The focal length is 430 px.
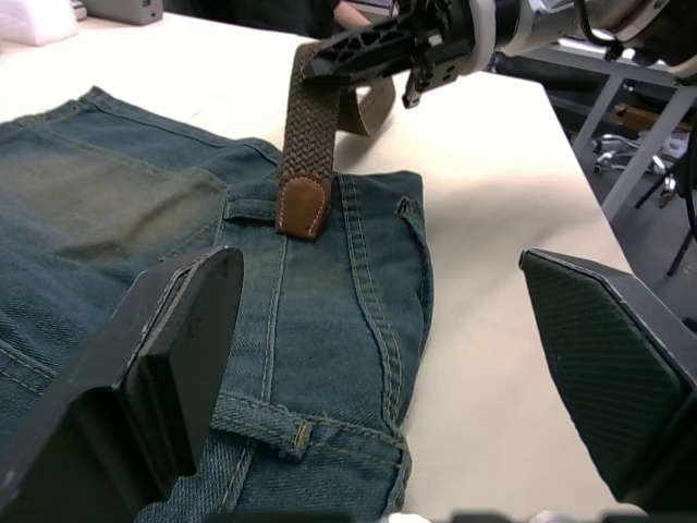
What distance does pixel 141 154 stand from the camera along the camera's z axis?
0.32 meters

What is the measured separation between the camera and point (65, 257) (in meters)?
0.22

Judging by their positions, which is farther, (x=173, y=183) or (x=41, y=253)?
(x=173, y=183)

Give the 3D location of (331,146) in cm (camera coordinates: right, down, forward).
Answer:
(-0.9, -7.3, 27.7)

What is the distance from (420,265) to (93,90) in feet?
1.14

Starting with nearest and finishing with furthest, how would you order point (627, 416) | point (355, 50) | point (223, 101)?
point (627, 416), point (355, 50), point (223, 101)

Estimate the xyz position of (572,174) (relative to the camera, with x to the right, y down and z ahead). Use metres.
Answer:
(0.225, -0.084, 0.422)

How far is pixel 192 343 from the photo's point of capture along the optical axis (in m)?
0.07

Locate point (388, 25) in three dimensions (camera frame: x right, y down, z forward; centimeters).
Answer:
(2.8, -15.1, 27.4)

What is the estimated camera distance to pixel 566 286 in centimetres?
8.4

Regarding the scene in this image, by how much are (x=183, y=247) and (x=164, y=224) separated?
24mm

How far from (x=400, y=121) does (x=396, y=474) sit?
0.39 meters

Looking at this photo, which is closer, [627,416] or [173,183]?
[627,416]

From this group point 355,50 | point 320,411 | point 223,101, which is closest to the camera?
point 320,411

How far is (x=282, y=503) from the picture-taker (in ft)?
0.48

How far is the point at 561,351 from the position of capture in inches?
3.37

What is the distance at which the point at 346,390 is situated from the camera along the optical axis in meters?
0.18

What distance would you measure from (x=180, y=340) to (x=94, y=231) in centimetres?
21.7

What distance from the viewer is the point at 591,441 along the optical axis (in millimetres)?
75

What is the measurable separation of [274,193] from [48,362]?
0.16 m

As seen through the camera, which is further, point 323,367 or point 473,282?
point 473,282

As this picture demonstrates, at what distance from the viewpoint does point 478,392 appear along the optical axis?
208mm

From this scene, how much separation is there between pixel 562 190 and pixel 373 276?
9.89 inches
